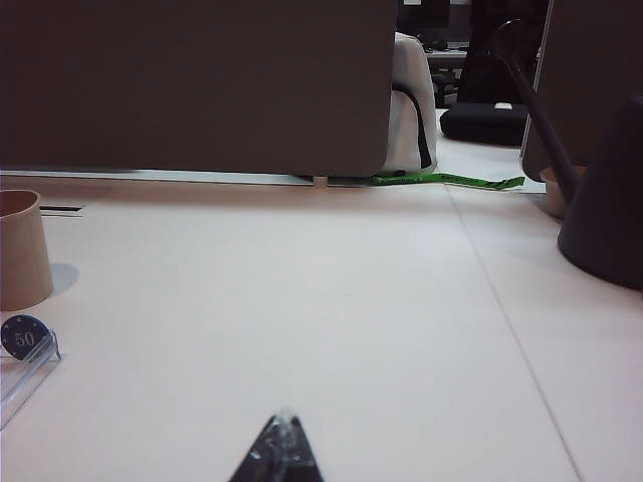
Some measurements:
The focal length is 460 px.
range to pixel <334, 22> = 24 inches.
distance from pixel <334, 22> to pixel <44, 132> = 19 inches.
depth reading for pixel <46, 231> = 22 inches.
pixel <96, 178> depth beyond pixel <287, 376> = 16 inches.
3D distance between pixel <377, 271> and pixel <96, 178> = 21 inches.
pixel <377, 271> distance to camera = 19 inches.
